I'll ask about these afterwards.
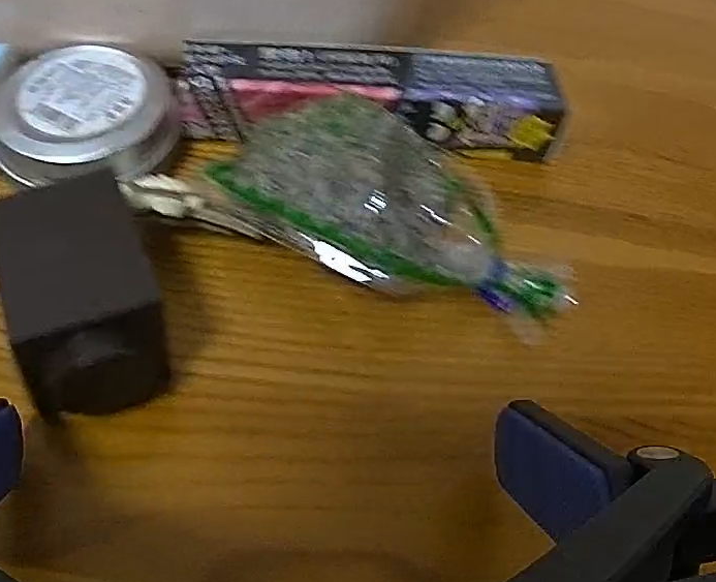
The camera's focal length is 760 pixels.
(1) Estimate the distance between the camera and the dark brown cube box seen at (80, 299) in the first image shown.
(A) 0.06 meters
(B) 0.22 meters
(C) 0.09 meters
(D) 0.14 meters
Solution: D
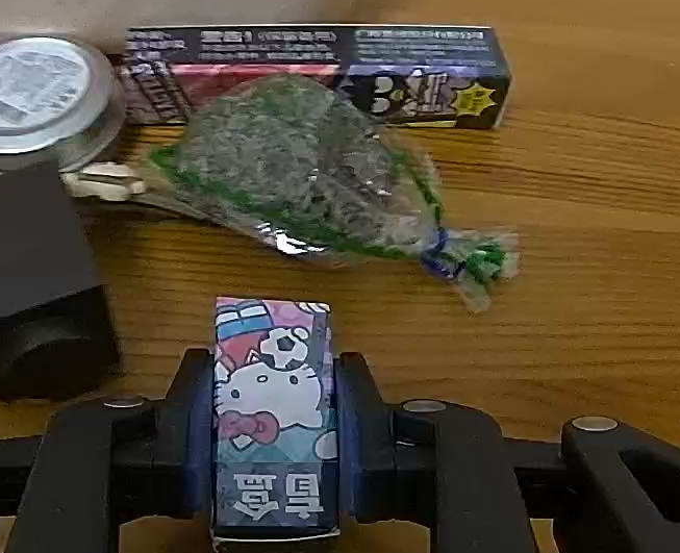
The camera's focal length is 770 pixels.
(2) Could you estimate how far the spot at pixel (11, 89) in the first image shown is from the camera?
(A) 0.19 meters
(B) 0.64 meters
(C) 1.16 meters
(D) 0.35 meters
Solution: A
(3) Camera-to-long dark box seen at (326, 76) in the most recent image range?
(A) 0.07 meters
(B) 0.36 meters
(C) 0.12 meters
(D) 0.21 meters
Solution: D
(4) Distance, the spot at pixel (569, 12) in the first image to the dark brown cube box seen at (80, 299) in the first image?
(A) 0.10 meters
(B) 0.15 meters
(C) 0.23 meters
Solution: C
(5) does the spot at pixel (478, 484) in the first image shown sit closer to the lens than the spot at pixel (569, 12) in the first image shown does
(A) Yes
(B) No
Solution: A
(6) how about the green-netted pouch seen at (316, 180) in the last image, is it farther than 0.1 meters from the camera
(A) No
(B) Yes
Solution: B
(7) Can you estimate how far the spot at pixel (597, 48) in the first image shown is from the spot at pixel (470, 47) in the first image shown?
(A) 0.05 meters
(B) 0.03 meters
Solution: A
